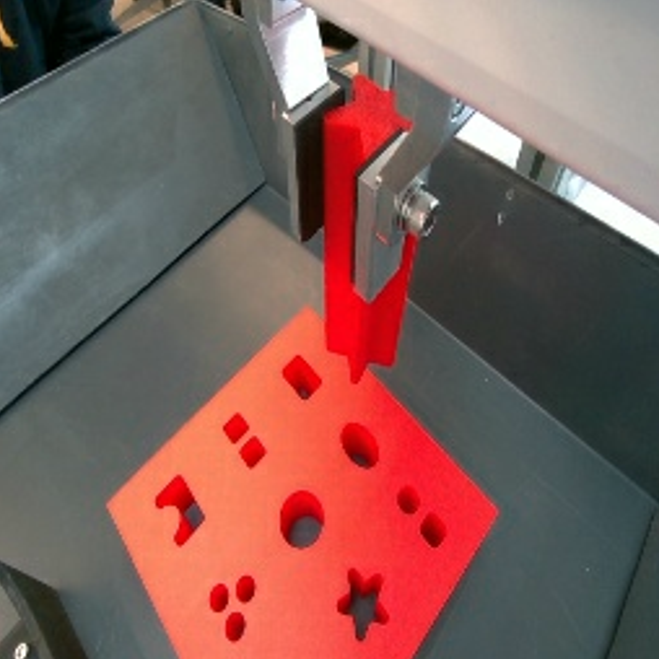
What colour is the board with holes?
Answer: The board with holes is red.
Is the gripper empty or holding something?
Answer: The gripper is holding a star-shaped peg.
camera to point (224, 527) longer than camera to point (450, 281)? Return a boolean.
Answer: False
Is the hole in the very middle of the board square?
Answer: No, the hole in the middle of the board is round.
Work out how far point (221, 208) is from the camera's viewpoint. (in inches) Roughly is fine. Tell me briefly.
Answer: Its depth is about 22 inches.
